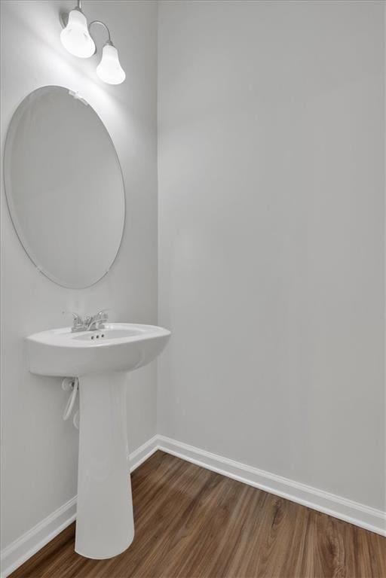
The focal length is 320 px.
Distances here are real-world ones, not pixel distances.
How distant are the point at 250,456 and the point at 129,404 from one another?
70 cm

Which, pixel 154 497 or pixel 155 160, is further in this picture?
pixel 155 160

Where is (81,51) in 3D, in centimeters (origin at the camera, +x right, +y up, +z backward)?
(-45, 95, -127)

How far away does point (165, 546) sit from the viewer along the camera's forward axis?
126cm

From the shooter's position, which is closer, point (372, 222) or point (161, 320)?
point (372, 222)

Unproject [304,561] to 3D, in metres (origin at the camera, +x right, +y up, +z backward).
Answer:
(0.42, -1.04, -1.20)

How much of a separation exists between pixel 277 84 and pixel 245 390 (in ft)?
5.00

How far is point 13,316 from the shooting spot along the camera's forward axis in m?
1.17

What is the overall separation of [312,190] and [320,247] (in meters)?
0.26

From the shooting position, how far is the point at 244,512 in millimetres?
1453

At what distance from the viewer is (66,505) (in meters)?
1.37

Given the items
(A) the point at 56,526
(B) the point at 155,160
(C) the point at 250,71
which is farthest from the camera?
(B) the point at 155,160

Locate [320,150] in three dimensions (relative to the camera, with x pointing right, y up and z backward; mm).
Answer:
(571, 618, -1419)

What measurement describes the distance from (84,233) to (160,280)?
604 mm

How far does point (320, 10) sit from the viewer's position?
4.58 feet

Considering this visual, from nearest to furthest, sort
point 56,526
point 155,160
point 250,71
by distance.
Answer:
point 56,526, point 250,71, point 155,160

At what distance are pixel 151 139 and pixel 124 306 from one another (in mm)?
1011

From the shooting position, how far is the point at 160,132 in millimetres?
1925

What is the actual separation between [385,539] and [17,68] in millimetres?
2349

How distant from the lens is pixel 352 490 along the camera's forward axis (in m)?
1.40

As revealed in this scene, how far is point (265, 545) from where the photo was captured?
1.27 metres

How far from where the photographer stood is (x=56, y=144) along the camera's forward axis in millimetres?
1342
